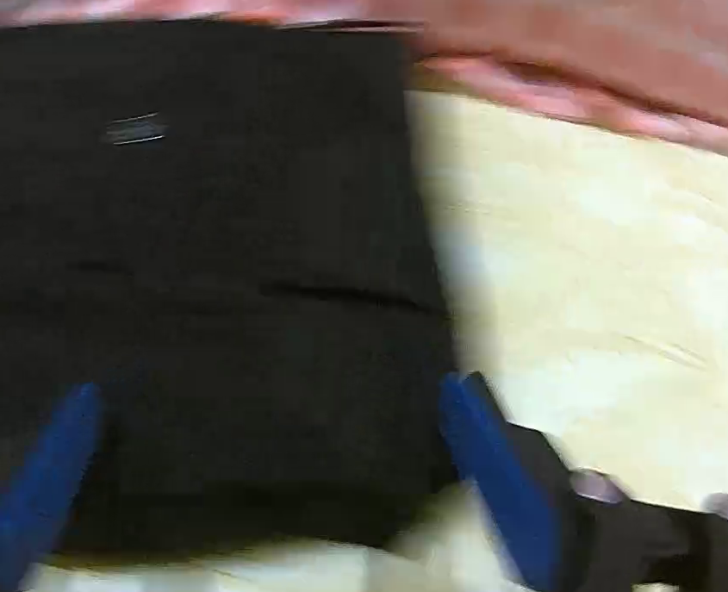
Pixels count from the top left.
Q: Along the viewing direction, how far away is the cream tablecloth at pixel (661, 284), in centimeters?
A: 19 cm
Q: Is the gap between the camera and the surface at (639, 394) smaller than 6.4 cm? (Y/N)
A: N
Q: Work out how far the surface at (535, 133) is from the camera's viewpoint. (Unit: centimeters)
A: 24 cm
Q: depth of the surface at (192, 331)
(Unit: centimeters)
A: 11 cm
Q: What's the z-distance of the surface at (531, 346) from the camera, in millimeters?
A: 168 mm
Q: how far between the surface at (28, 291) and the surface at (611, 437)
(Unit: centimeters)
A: 17 cm
